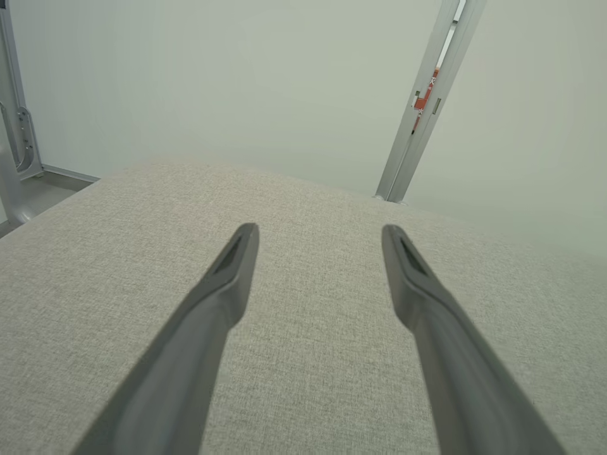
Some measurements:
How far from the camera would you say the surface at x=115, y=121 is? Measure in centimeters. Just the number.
80.6
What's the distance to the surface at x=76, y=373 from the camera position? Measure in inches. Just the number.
7.4
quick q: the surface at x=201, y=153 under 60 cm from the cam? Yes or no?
No.
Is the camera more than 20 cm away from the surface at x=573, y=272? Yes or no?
Yes.
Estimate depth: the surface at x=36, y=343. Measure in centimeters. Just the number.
19.7
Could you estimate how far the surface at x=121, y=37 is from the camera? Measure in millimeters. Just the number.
691
